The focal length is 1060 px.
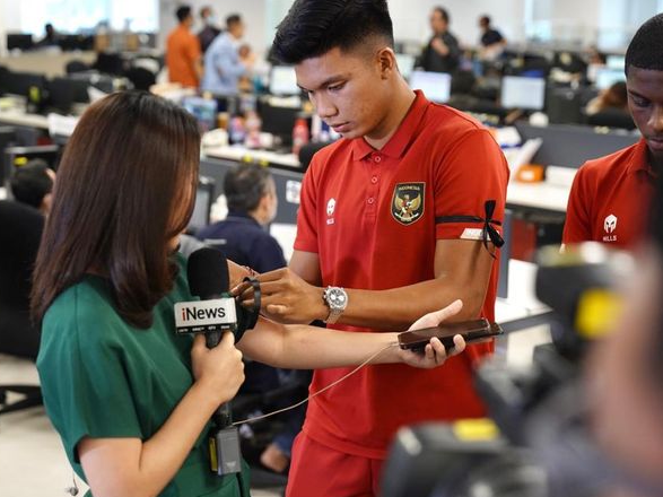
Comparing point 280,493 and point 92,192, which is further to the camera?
point 280,493

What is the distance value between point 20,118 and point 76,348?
7804mm

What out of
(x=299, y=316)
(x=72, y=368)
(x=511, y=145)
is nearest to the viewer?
(x=72, y=368)

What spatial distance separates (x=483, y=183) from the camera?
183 centimetres

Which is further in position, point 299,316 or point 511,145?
point 511,145

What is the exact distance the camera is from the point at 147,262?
4.79ft

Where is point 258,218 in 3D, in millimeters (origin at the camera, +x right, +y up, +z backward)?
(-295, 120, -4268)

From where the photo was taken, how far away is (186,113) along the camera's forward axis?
151 cm

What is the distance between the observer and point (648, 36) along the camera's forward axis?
1.71 meters

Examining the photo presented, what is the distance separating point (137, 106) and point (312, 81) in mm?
488

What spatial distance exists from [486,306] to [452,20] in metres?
20.3

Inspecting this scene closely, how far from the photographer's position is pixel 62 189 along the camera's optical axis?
1.47 metres

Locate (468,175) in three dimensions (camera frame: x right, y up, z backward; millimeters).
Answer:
(235, 125, -1822)

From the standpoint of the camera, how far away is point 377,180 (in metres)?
1.91

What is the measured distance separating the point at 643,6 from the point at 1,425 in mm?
17514

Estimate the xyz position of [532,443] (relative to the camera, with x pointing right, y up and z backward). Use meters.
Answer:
(0.09, -0.09, -0.47)

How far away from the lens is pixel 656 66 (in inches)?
66.1

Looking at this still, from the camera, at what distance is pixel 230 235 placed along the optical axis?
4.03 metres

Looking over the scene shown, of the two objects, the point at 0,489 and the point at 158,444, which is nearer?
the point at 158,444

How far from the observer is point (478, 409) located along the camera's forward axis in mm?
1811

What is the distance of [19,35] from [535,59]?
8.01 m

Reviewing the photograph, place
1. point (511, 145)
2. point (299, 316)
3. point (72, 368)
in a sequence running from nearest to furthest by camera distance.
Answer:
1. point (72, 368)
2. point (299, 316)
3. point (511, 145)

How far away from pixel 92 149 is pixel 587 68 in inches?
550
